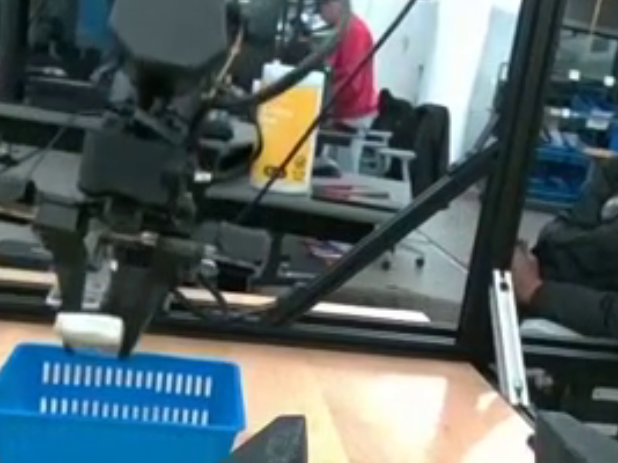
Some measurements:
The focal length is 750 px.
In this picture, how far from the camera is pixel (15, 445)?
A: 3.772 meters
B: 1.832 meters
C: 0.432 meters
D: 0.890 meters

C

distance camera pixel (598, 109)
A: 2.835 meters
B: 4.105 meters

B

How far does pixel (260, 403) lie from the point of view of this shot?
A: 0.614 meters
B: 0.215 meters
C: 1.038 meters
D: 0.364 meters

A

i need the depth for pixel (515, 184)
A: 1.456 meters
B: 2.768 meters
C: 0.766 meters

C

